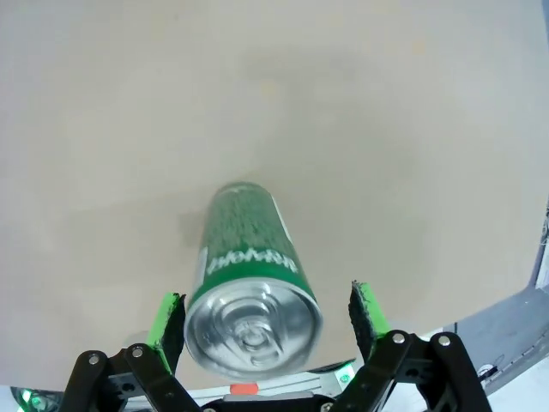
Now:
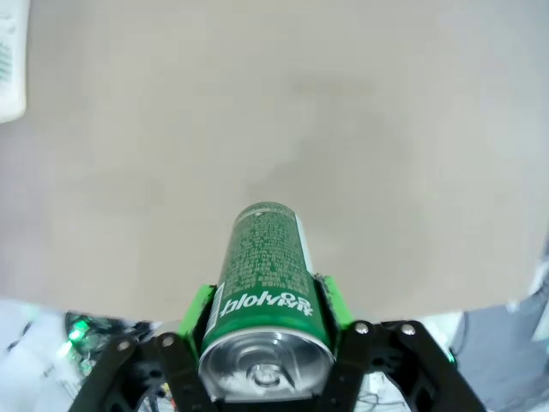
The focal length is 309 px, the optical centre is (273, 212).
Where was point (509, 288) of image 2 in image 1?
[502, 283]
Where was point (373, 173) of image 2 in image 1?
[243, 177]
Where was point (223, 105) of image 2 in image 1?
[22, 135]
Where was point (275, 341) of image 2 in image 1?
moved
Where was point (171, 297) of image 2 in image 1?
[63, 368]
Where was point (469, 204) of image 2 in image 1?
[422, 189]
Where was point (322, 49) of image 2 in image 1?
[122, 12]
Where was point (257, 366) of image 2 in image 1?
moved
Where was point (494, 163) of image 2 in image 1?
[452, 117]
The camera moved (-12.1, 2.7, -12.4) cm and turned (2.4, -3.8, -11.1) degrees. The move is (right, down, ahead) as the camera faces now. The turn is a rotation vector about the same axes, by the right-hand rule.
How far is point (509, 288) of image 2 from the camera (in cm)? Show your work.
Same point in image 1: (502, 283)
Lens distortion: too large to triangulate
Estimated depth ~ 40.4 cm
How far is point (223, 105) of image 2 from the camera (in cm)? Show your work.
Same point in image 1: (22, 135)
Lens distortion: too large to triangulate
Estimated depth ~ 32.5 cm
